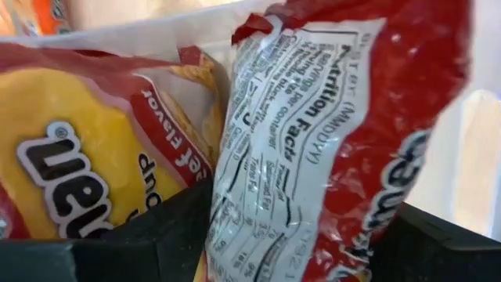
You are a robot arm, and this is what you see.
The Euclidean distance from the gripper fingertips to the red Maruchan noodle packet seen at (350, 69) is 0.063 m.
